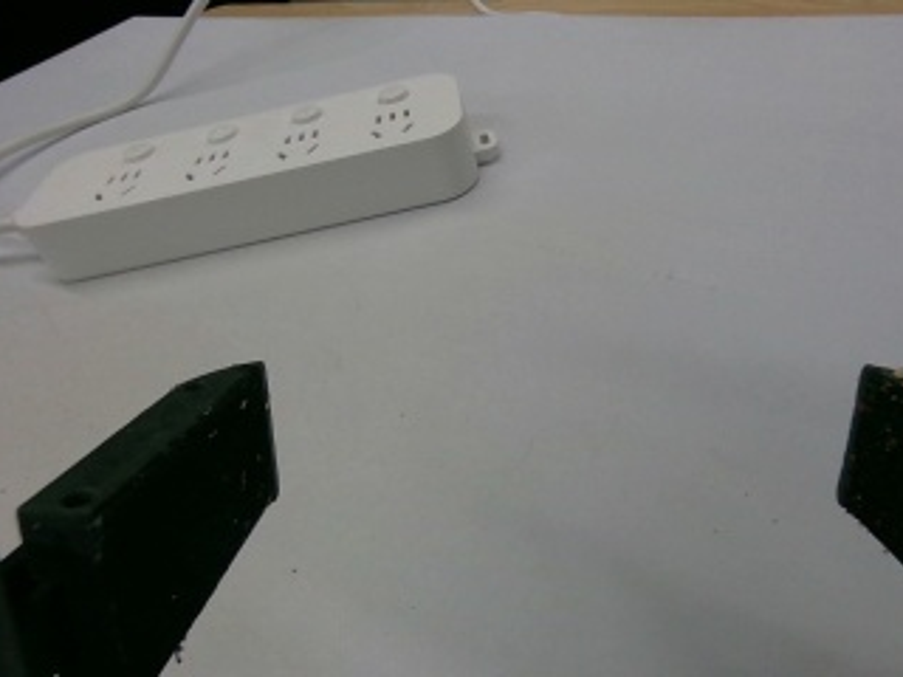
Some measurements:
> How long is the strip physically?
19.7 cm
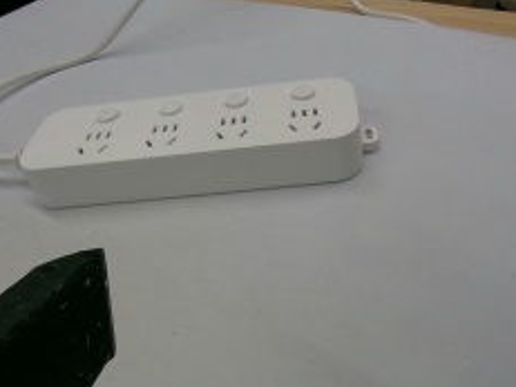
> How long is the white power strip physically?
19.9 cm
